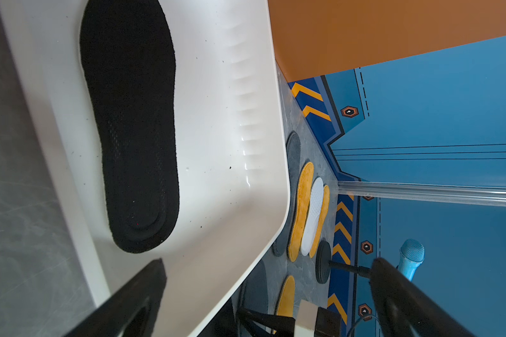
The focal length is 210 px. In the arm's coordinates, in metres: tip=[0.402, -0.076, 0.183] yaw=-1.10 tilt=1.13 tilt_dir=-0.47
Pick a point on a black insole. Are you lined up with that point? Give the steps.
Black insole: pixel (126, 49)
Going straight down, the gripper lands at: (99, 225)
Gap right in the image ≈ 0.008 m
Gap up in the image ≈ 0.143 m
Image right, in the arm's axes = (cos(yaw), sin(yaw)) = (cos(-1.10), sin(-1.10)) = (0.454, -0.891)
Image up, in the arm's axes = (-sin(yaw), cos(yaw)) = (0.891, 0.454)
Move = gap right · image right + gap up · image up = 0.008 · (0.454, -0.891) + 0.143 · (0.891, 0.454) = (0.131, 0.058) m
Goal = tip + move = (0.402, -0.076) + (0.131, 0.058) = (0.533, -0.018) m
Length of the move = √(0.131² + 0.058²) = 0.143 m
Lined up (within 0.02 m)? 0.143 ≥ 0.02, so no
